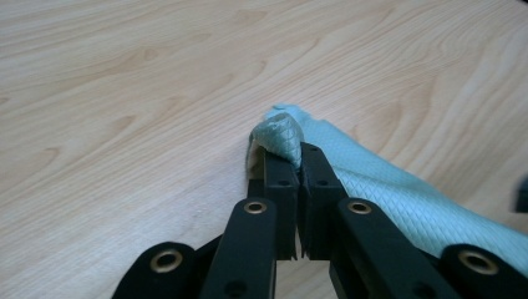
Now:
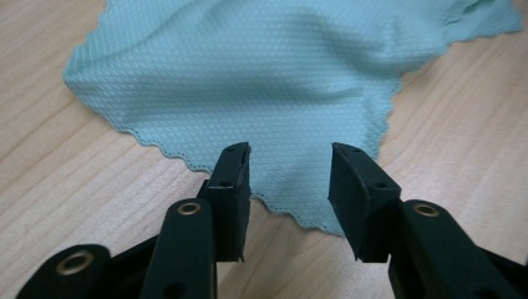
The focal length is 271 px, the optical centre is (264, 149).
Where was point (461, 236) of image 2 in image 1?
on the gripper
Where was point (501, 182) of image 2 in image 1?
out of view
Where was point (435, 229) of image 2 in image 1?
on the gripper
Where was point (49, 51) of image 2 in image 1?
[174, 178]
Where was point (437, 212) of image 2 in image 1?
on the gripper
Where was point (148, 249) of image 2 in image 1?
on the gripper
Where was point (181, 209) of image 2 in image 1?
on the gripper
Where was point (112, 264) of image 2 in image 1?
on the gripper
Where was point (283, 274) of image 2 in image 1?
out of view
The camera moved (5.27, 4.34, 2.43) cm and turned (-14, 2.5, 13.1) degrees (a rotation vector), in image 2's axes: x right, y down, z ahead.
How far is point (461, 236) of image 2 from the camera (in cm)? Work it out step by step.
Same point in image 1: it moves with the camera, so can't triangulate
Estimated depth ≈ 5.5 cm
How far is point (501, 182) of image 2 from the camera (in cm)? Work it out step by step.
Same point in image 1: out of view, so can't triangulate
Estimated depth ≈ 12.5 cm
